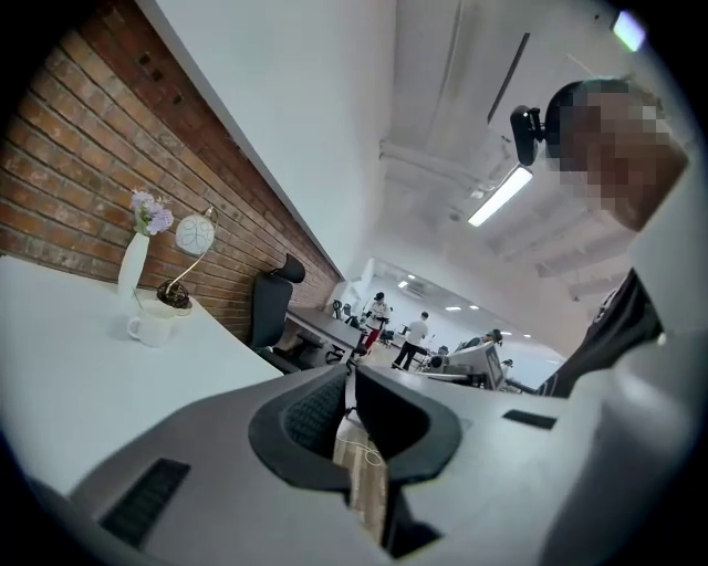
[request] Would the spot at (x=468, y=296) be farther from the viewpoint than the distant people near (x=417, y=336)?
[reply] no
[request] Estimate how far from the lens the spot at (x=288, y=211) is. (in centimeters) Write numbers in words.
[reply] one hundred seven centimetres
[request] Depth difference? the spot at (x=409, y=194) vs. the spot at (x=297, y=357). (in centimeters) Write numbers in words.
[reply] one hundred twenty-four centimetres
[request] What's the depth of the spot at (x=398, y=323) in this frame, in centimeters? Write numbers in words.
[reply] four hundred eighty-one centimetres
[request] What's the distance from my viewpoint to the spot at (x=264, y=347), in centimeters? Write numbers in words.
[reply] one hundred thirteen centimetres
[request] What depth does the camera see the spot at (x=443, y=192) at, in centimeters? Write numbers in words.
[reply] two hundred nineteen centimetres
